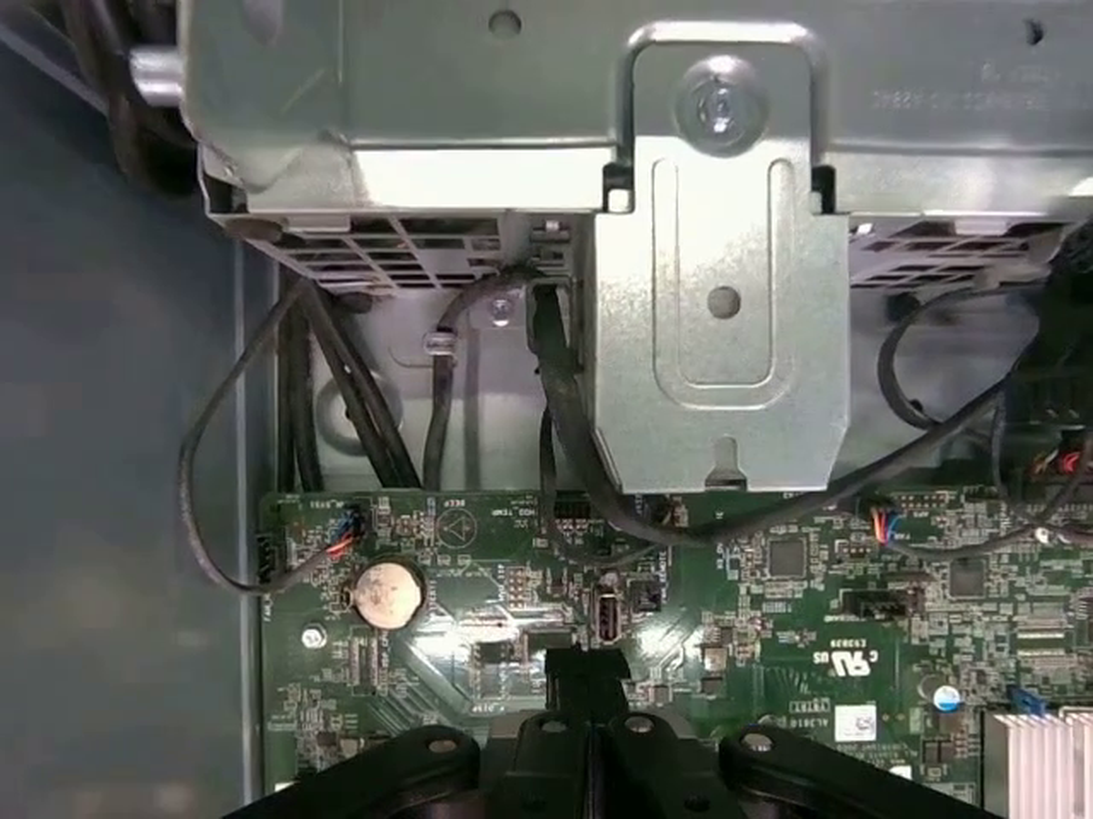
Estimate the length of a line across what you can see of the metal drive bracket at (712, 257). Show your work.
Physical size ≈ 4.8 cm
Opposite edges: (595, 257), (846, 257)
Apparent size = 846 - 595 = 251 px
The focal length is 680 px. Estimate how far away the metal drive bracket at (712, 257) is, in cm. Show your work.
Distance = focal length × physical size / apparent size = 680 × 4.8 / 251 = 13.0 cm
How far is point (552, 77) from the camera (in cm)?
12.5
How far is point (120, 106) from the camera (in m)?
0.120
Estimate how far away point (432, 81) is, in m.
0.123
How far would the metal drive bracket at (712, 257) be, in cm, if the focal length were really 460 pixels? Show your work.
Distance = focal length × physical size / apparent size = 460 × 4.8 / 251 = 8.8 cm
